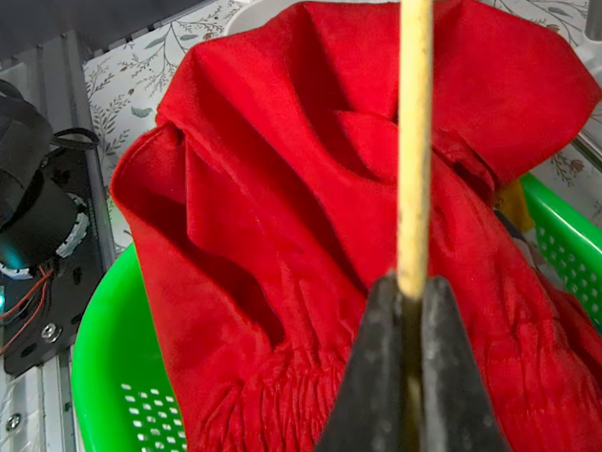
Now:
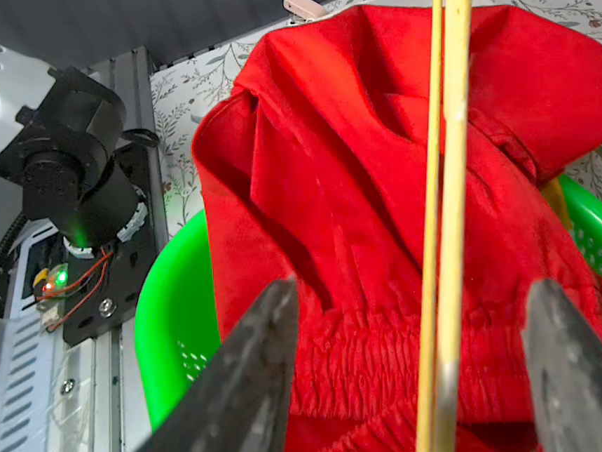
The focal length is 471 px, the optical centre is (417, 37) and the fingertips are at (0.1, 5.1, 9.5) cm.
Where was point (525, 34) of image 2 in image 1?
[482, 30]
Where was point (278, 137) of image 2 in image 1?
[211, 171]
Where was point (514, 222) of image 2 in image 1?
[470, 259]
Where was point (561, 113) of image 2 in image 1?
[520, 118]
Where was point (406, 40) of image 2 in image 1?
[354, 43]
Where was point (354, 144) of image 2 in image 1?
[298, 170]
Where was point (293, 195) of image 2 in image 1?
[234, 225]
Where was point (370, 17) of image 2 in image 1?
[312, 17]
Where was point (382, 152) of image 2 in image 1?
[328, 179]
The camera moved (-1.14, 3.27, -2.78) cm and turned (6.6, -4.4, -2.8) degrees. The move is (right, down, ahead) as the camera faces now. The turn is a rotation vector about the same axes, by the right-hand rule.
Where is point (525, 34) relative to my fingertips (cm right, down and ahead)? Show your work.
Same point in image 1: (482, 30)
Lens distortion: small
With the camera's turn undone = (482, 30) rotated by (-6.6, 4.4, 2.8) degrees = (519, 89)
Disparity in y = 89 - 34 = 55 px
Pixels from centre = 89 - 37 = 52 px
Depth = (focal length * move down - pixels from centre * move ahead) / disparity = (471 * 3.27 - 52 * (-2.78)) / 55 = (1540.17 - (-144.56)) / 55 = 1684.73 / 55 = 30.6 cm
Right of the camera = (x - centre x) * depth / focal length = (525 - 417) * 30.6 / 471 = 7.0 cm
Down from the camera = (y - centre y) * depth / focal length = (34 - 37) * 30.6 / 471 = -0.2 cm
Offset = (right, down, depth) - fingertips = (7.0, -0.2, 30.6) - (0.1, 5.1, 9.5) = (6.9, -5.3, 21.1) cm
Between the fingers? no
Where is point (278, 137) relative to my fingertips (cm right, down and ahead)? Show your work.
Same point in image 1: (211, 171)
Lens distortion: small
With the camera's turn undone = (211, 171) rotated by (-6.6, 4.4, 2.8) degrees = (238, 217)
Disparity in y = 217 - 137 = 80 px
Pixels from centre = 217 - 37 = 180 px
Depth = (focal length * move down - pixels from centre * move ahead) / disparity = (471 * 3.27 - 180 * (-2.78)) / 80 = (1540.17 - (-500.4)) / 80 = 2040.57 / 80 = 25.5 cm
Right of the camera ~ -7.5 cm
Down from the camera ~ 5.1 cm
Offset = (right, down, depth) - fingertips = (-7.5, 5.1, 25.5) - (0.1, 5.1, 9.5) = (-7.6, 0.0, 16.0) cm
Between the fingers? no
